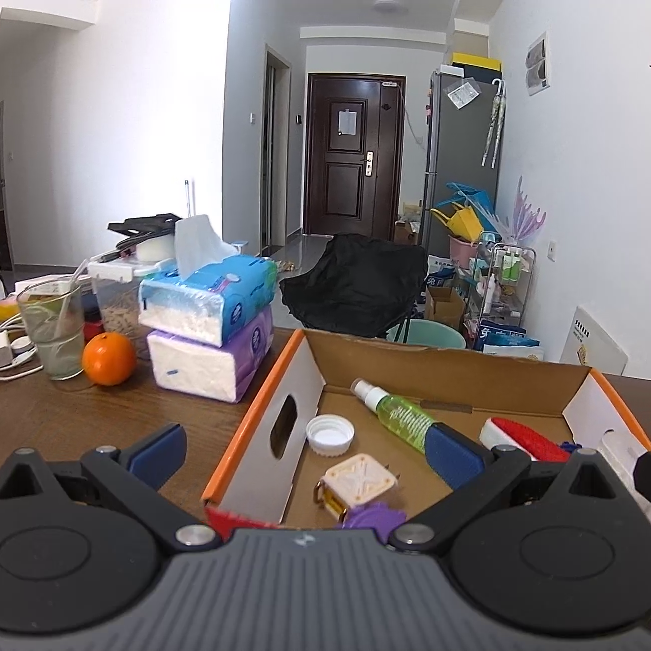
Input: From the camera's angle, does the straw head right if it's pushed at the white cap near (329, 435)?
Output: Yes.
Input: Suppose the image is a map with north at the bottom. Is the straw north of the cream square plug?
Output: No.
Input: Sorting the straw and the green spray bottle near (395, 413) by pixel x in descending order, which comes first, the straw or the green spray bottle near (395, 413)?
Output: The green spray bottle.
